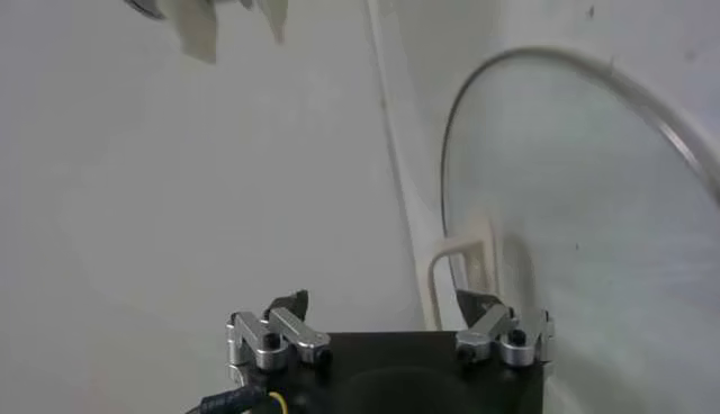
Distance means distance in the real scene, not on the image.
Tell me the distance between point (458, 57) and point (267, 27).
roughly 352 mm
checking depth order, point (360, 117) or point (458, 57) nearer the camera?
point (458, 57)
I need the actual distance from point (251, 131) to point (354, 25), not the on-screen one.
roughly 214 mm
I'm trying to tell which is farther from the camera, point (251, 131) or point (416, 42).
point (251, 131)
Find the distance between point (430, 79) and the camera.
roughly 343 mm
